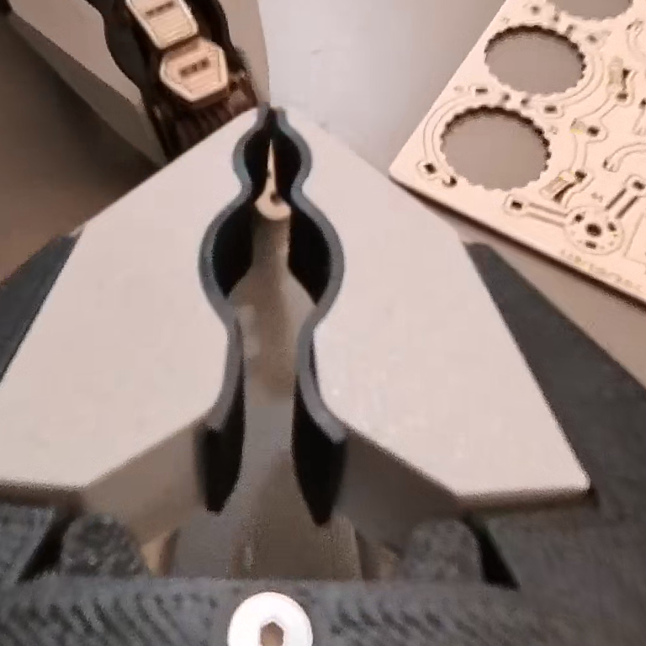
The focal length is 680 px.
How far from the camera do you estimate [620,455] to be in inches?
2.92

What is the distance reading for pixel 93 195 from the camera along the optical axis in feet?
0.700

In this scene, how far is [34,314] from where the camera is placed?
0.269 ft

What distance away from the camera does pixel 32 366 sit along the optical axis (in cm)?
7.7

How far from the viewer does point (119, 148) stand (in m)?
0.220

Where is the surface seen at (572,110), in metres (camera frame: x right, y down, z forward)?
(0.081, -0.070, 0.217)

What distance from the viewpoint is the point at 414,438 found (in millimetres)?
74

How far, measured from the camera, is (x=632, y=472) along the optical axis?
73mm

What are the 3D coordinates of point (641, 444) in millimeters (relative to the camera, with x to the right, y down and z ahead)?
(32, 11, 75)

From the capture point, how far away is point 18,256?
206 millimetres

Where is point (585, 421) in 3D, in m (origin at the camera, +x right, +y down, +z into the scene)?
(0.027, 0.009, 0.076)

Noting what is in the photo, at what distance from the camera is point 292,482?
181mm
